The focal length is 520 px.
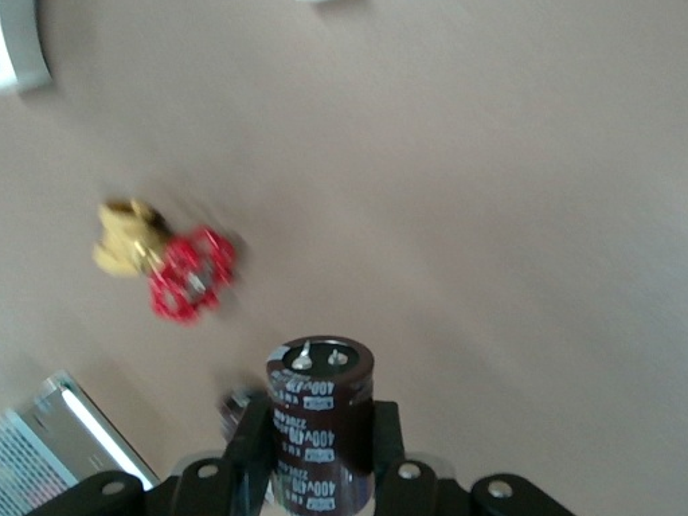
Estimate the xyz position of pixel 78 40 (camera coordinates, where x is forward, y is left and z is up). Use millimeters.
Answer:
(270, 138, 113)

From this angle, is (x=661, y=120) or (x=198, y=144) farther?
(x=198, y=144)

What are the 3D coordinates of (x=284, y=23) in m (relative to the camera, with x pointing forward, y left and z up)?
(0.244, 0.028, 0.111)

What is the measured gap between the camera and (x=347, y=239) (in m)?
0.272

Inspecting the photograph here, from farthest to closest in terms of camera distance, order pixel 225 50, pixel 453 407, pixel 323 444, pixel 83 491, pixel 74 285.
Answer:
1. pixel 74 285
2. pixel 453 407
3. pixel 225 50
4. pixel 323 444
5. pixel 83 491

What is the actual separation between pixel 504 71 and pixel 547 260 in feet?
0.300

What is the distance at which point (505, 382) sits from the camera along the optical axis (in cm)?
27.8

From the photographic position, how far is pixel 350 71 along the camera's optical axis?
245 millimetres

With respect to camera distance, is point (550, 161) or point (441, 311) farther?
point (441, 311)

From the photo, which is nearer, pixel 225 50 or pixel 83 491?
pixel 83 491

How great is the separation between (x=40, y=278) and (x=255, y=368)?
0.481 ft

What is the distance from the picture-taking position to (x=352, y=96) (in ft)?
0.813

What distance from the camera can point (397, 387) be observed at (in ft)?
0.964

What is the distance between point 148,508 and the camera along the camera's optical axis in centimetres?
11.2

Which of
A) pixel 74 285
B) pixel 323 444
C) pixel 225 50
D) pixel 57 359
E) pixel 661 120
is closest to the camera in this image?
pixel 323 444

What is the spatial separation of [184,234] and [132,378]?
10.9 centimetres

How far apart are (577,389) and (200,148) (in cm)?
23.4

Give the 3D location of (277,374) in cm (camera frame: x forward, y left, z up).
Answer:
(14.4, 1.8, -3.2)

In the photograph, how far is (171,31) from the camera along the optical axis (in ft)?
0.846

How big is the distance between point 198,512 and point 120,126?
0.235 metres

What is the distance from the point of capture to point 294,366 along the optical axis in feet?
0.490

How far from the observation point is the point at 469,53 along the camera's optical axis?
0.757 ft

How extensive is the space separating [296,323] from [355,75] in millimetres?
136
